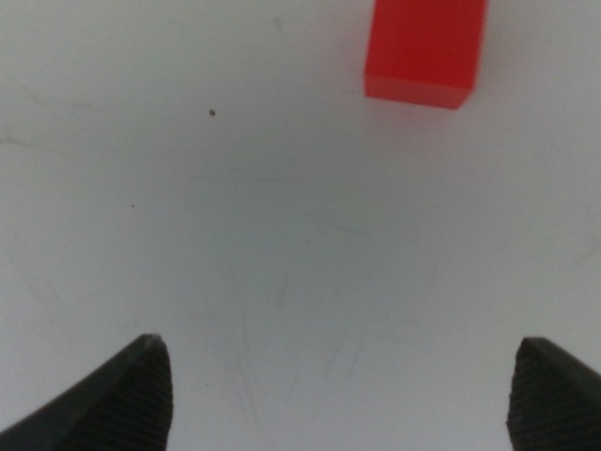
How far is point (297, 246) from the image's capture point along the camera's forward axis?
0.310m

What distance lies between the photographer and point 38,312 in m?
0.326

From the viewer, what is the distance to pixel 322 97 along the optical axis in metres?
0.306

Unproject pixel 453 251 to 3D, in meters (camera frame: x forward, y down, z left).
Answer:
(0.302, 0.014, -0.082)

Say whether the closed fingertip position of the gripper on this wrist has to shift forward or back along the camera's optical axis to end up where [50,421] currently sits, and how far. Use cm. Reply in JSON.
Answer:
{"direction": "back", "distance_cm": 3.8}

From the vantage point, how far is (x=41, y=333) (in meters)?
0.327

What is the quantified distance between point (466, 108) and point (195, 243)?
0.163 m

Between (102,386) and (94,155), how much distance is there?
0.822ft

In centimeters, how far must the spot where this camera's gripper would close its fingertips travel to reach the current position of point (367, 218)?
19.2

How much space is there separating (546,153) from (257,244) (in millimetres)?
161

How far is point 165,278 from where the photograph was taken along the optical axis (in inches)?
12.53

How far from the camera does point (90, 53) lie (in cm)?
31.7

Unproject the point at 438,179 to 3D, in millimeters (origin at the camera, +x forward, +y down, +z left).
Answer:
(301, -24, -74)

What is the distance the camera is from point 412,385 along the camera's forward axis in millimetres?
309

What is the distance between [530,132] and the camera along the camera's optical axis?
0.967 feet

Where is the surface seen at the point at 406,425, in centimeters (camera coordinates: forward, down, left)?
(31.1, 11.0, -5.8)

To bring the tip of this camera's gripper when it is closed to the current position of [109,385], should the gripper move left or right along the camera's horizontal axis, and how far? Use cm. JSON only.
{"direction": "left", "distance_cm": 3.9}

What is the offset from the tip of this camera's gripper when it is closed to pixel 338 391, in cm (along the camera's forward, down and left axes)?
(19.5, 6.0, -1.2)

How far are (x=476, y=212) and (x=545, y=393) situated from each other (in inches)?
8.15

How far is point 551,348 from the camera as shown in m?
0.109

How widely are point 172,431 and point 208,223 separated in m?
0.120
